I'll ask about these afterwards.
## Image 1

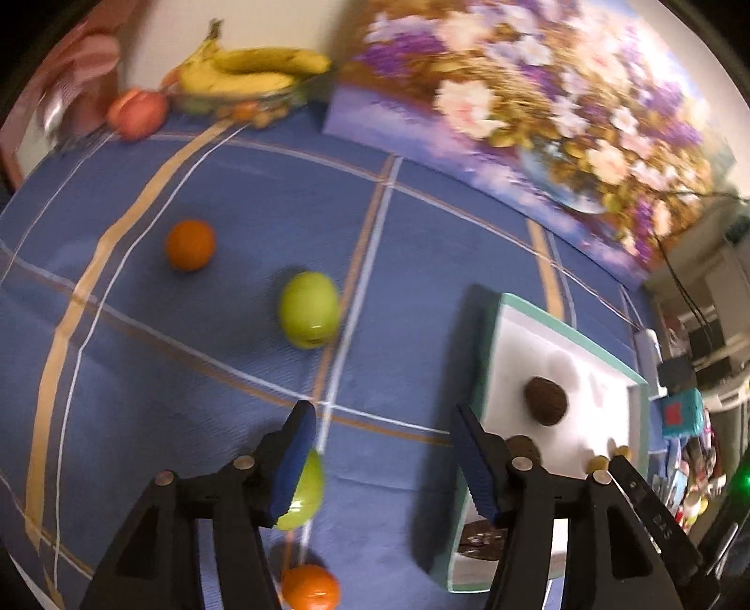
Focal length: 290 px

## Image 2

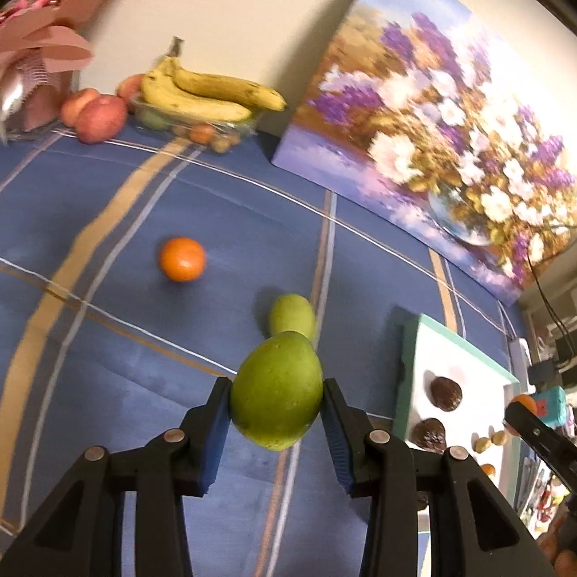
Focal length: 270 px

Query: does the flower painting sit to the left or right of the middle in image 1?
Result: right
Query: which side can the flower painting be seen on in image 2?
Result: right
